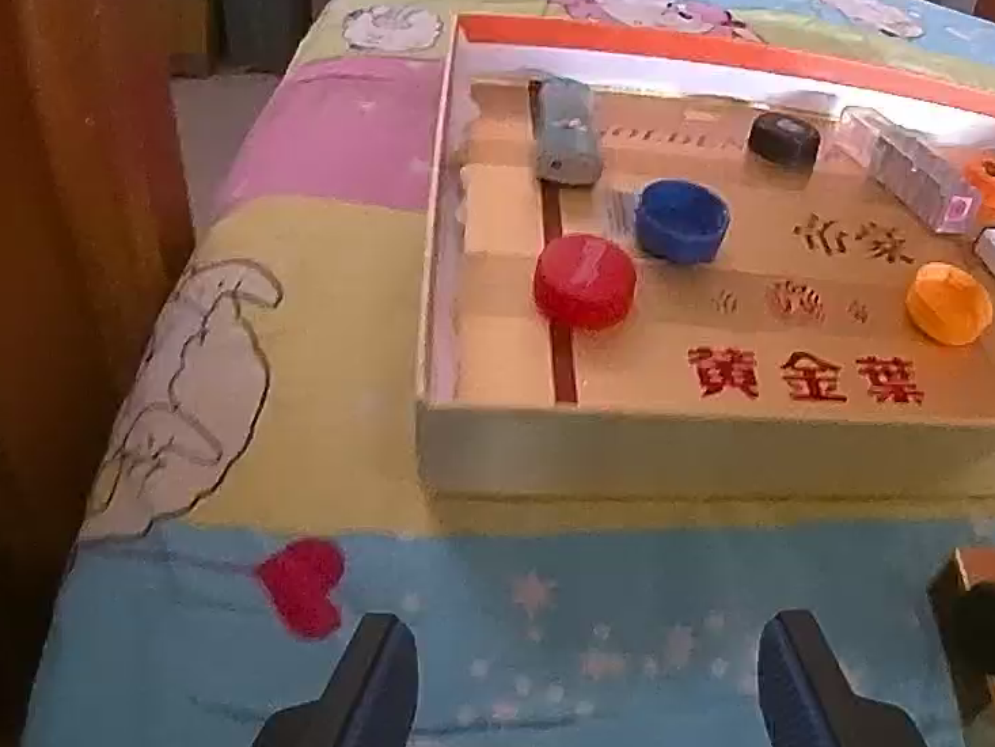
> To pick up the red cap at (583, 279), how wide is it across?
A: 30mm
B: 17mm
A: 30mm
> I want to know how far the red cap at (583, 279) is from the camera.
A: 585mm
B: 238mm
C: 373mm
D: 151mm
B: 238mm
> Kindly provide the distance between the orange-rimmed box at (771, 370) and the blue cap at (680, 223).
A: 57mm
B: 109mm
A: 57mm
